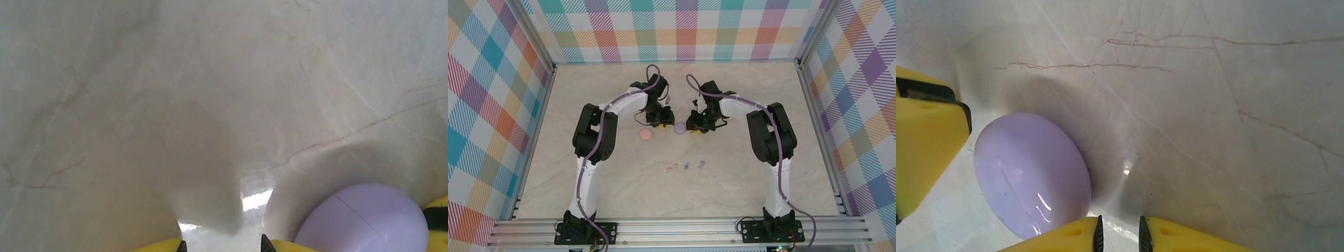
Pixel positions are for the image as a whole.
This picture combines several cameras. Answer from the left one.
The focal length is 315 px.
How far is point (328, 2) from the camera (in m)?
0.084
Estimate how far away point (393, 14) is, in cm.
9.3
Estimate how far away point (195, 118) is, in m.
0.082
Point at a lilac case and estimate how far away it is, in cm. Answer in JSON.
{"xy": [363, 228], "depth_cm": 9.4}
